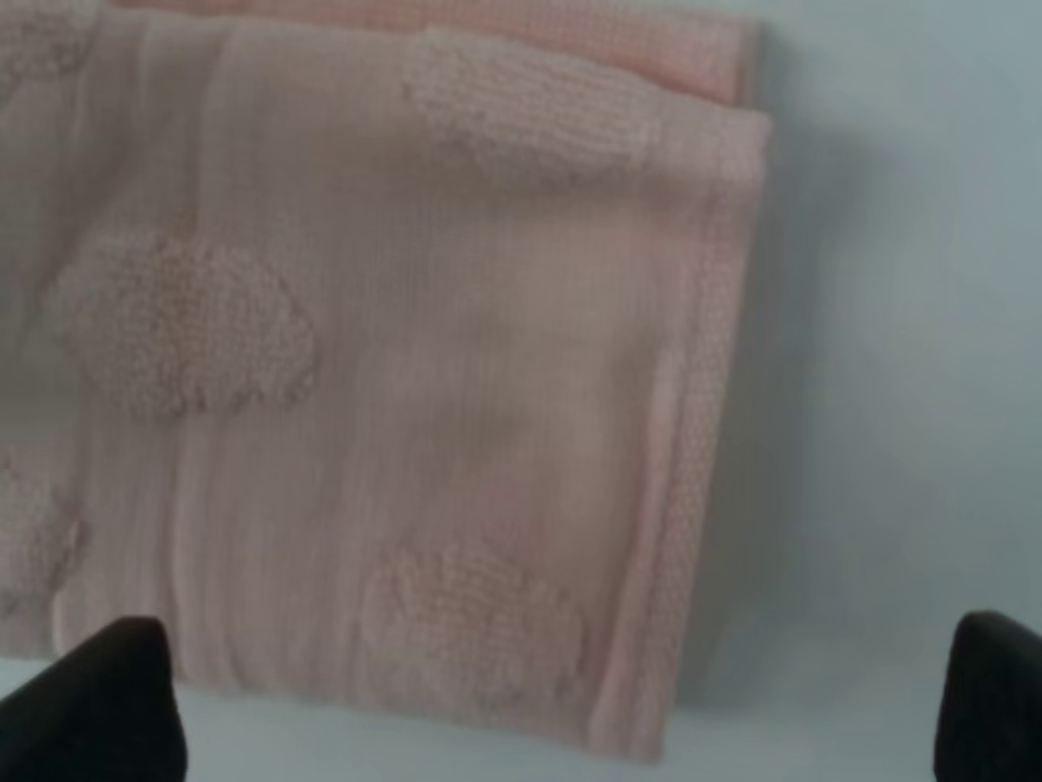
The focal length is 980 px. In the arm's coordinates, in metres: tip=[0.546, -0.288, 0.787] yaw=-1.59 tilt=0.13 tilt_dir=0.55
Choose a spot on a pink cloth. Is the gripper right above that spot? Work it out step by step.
Pink cloth: pixel (370, 305)
Going straight down, the gripper lands at: (565, 495)
Gap right in the image ≈ -0.033 m
Gap up in the image ≈ 0.032 m
Image right, in the arm's axes = (cos(yaw), sin(yaw)) = (cos(-1.59), sin(-1.59)) = (-0.019, -1.000)
Image up, in the arm's axes = (-sin(yaw), cos(yaw)) = (1.000, -0.019)
Move = gap right × image right + gap up × image up = -0.033 × (-0.019, -1.000) + 0.032 × (1.000, -0.019) = (0.033, 0.032) m
Target = tip + move = (0.546, -0.288) + (0.033, 0.032) = (0.579, -0.256) m
Length of the move = √(0.033² + 0.032²) = 0.046 m
Lined up (within 0.02 m)? 0.046 ≥ 0.02, so no
